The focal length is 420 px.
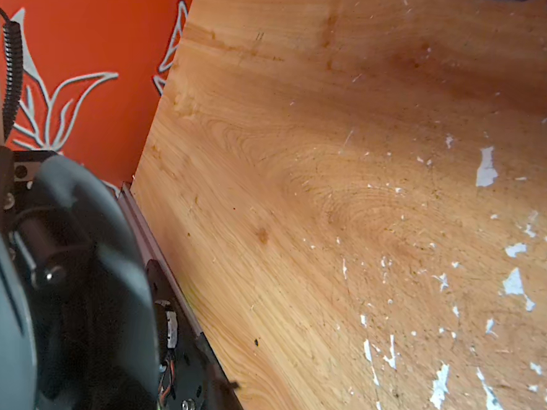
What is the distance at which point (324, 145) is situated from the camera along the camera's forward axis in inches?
13.30

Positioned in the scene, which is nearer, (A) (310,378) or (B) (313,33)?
(A) (310,378)

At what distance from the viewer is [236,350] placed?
376 mm

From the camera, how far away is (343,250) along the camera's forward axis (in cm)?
30.8

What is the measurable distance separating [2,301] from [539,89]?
9.79 inches

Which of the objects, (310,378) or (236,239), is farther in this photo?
(236,239)

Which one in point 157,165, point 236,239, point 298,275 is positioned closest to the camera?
point 298,275

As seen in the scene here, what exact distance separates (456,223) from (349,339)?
93 millimetres

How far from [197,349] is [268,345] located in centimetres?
10.4

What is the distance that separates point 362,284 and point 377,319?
0.02 metres

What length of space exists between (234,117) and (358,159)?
0.18 meters

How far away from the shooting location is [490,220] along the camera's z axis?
9.61 inches

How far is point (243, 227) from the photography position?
400 millimetres

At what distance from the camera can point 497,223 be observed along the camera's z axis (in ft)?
0.79

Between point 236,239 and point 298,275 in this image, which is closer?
point 298,275

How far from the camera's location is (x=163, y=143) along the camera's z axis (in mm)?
585

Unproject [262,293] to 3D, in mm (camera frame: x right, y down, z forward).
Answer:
(-14, 68, 363)

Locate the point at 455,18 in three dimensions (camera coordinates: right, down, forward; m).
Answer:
(0.100, -0.103, 0.275)

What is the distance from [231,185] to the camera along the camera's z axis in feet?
1.41

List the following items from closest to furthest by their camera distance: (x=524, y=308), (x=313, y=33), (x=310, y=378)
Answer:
(x=524, y=308) < (x=310, y=378) < (x=313, y=33)

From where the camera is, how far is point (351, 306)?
0.971ft

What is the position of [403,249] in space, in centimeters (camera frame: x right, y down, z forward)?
(7.0, 2.3, 27.5)

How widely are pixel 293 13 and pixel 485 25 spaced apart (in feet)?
0.59
